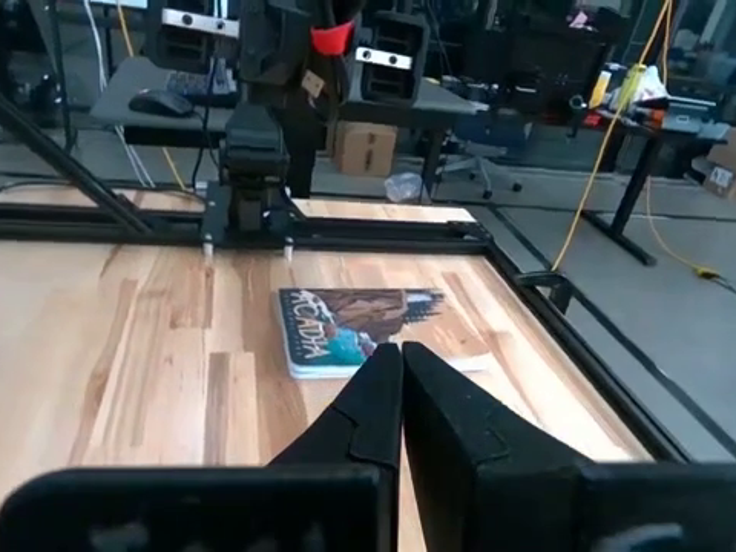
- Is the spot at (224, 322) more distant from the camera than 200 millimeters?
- Yes.
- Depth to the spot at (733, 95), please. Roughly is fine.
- ~442 centimeters.
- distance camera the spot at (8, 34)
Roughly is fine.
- ~293 centimeters.
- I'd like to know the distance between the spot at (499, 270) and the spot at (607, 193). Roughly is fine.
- ~355 centimeters.
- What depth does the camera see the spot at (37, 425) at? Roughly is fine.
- ~39 centimeters.
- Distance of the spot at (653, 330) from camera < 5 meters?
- Yes.
